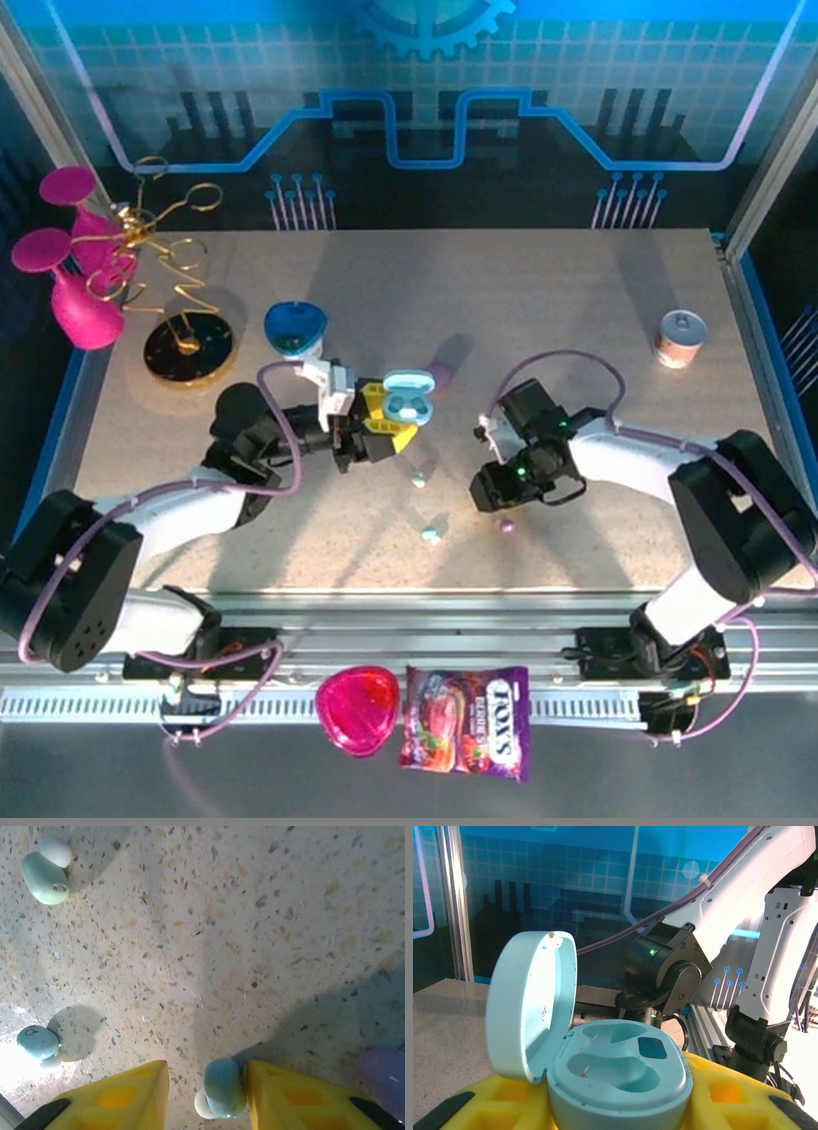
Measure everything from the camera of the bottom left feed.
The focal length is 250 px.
In the photo, the lilac bud at (383,1076) is found to the right of the gripper.
The blue bud at (38,1042) lies to the gripper's left.
I can touch the mint bud at (221,1088) with my fingertips by moving 0.5 cm to the right, 0.3 cm down and 0.5 cm back.
The remaining forward travel before the fingers are even with the blue bud at (38,1042) is 3.1 cm.
The camera is separated from the lilac bud at (383,1076) by 6.7 cm.
